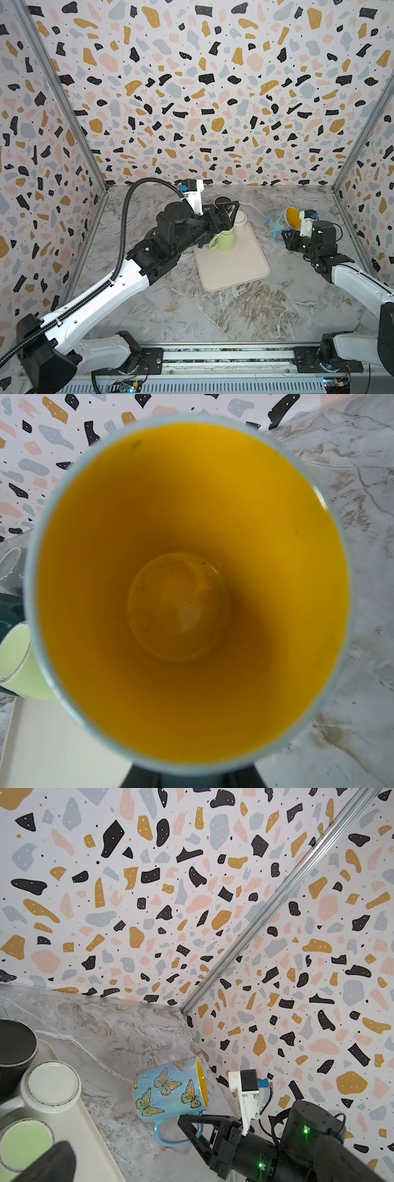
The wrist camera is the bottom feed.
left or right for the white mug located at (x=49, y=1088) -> left
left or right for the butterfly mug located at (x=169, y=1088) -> left
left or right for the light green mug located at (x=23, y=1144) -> left
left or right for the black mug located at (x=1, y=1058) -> left
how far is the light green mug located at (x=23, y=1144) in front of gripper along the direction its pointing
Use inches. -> 4.7
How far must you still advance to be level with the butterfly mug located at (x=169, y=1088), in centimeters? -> 23.0
